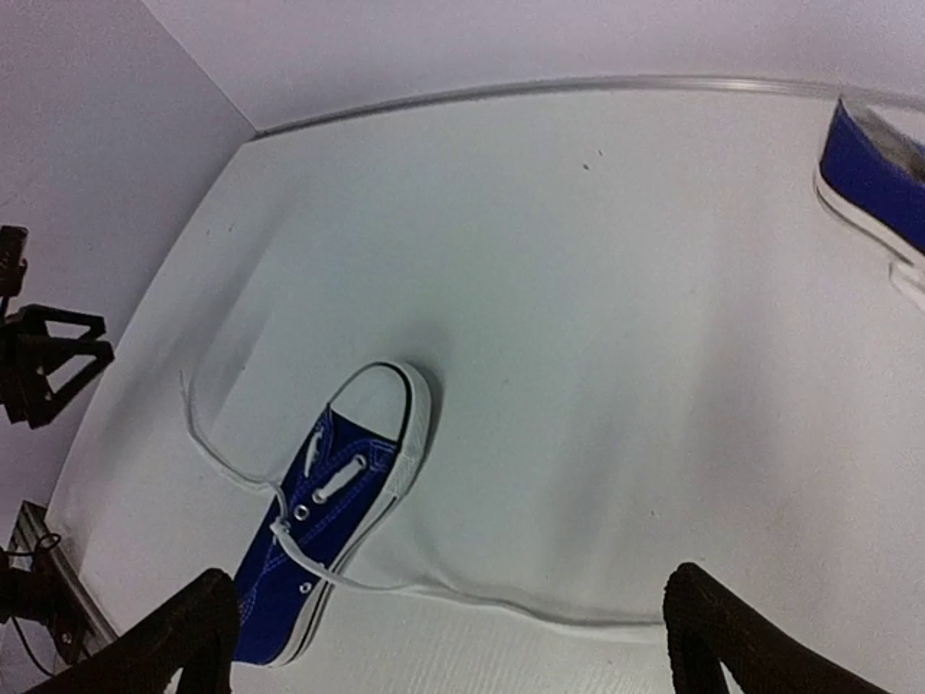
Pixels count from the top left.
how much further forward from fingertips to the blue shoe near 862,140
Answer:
~20.5 centimeters
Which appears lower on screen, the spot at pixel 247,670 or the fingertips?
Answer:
the spot at pixel 247,670
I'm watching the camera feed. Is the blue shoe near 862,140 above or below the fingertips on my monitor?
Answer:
above
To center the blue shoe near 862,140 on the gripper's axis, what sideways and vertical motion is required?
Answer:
26.8 centimeters to the right / 10.7 centimeters up
